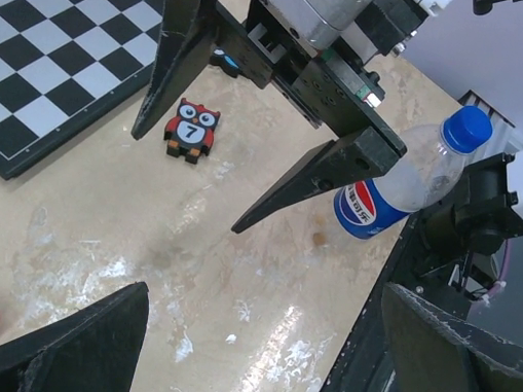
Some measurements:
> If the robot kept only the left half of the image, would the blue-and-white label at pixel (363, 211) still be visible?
no
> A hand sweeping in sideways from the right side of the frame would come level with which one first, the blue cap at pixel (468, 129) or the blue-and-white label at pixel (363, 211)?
the blue cap
